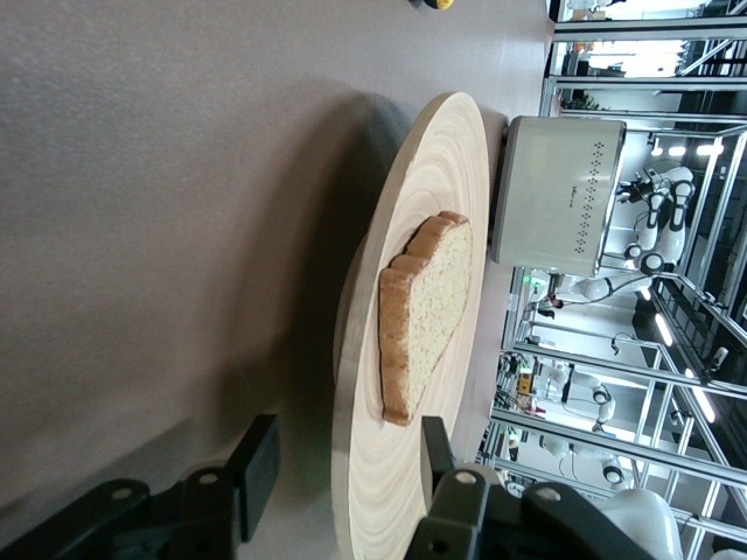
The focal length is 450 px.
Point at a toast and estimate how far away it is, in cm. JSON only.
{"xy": [426, 313], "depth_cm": 29.9}
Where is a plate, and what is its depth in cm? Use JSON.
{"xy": [385, 491], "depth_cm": 29.7}
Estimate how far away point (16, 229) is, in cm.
9.4
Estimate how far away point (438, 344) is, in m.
0.34
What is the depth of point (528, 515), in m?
0.10
